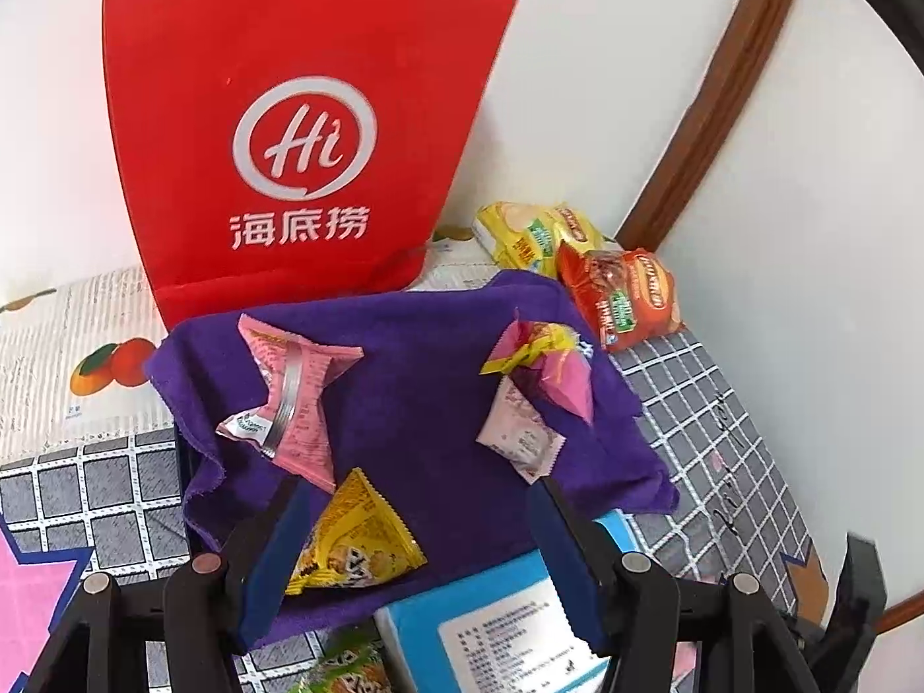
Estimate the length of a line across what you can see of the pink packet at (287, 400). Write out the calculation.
True span ≈ 7.7 cm
Edge pixels: (274, 462), (301, 336)
Apparent span = √((301 - 274)² + (462 - 336)²) = 129 px
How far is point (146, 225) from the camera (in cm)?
19.9
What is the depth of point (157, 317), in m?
0.29
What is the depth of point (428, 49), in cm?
17.3
